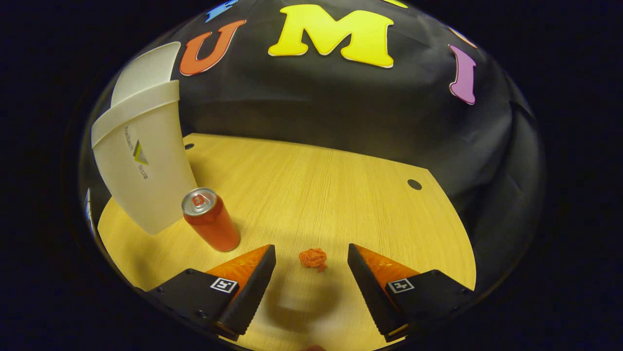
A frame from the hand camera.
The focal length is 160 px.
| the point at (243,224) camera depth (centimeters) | 26.3 |
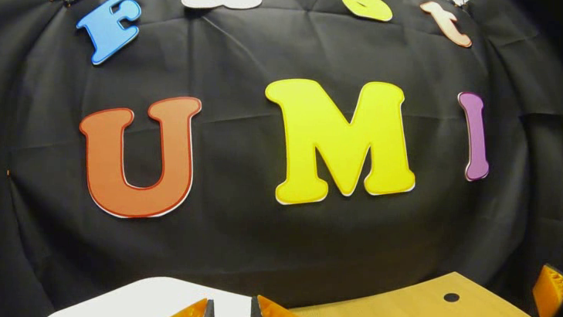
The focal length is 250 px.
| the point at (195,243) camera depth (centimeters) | 46.0 |
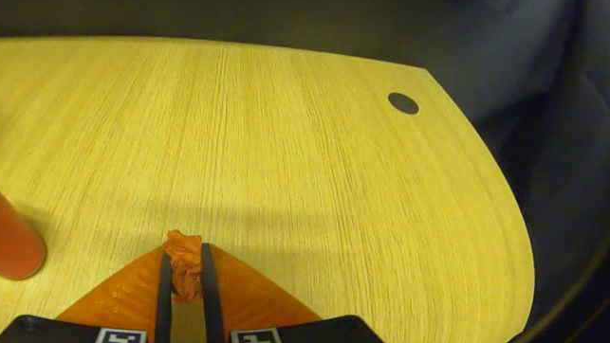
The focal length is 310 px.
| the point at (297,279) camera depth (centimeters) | 24.7 |
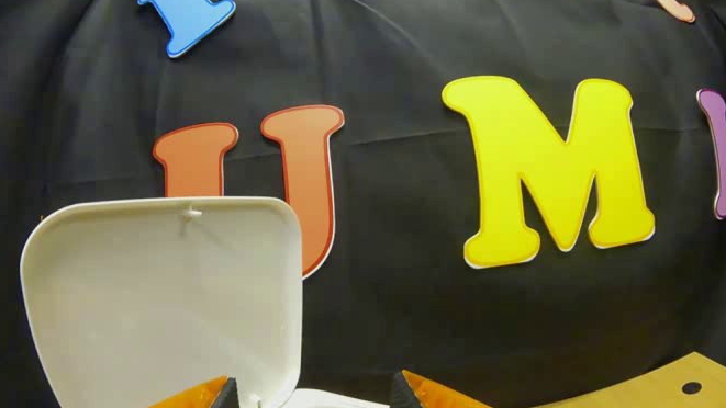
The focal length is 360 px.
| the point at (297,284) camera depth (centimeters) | 25.7 |
